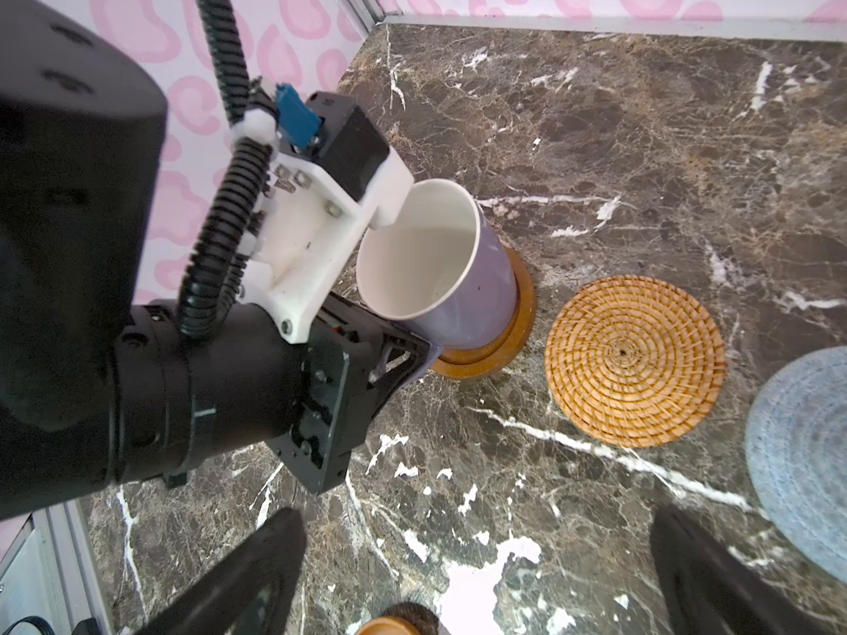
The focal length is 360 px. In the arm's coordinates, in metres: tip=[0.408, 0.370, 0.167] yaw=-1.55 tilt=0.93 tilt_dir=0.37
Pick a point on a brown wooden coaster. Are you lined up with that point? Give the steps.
Brown wooden coaster: pixel (514, 333)
Where the gripper would land if lowered straight down: (573, 496)
Error right in the picture ≈ -0.029 m
Error up in the picture ≈ 0.101 m
Picture right, in the arm's axes = (cos(yaw), sin(yaw)) = (cos(-1.55), sin(-1.55)) = (0.021, -1.000)
Picture up, in the arm's axes = (-sin(yaw), cos(yaw)) = (1.000, 0.021)
Move = error right × picture right + error up × picture up = -0.029 × (0.021, -1.000) + 0.101 × (1.000, 0.021) = (0.100, 0.031) m
Target = tip + move = (0.408, 0.370) + (0.100, 0.031) = (0.508, 0.401) m
Distance to move = √(0.100² + 0.031²) = 0.105 m
Lined up (within 0.02 m)? 0.105 ≥ 0.02, so no
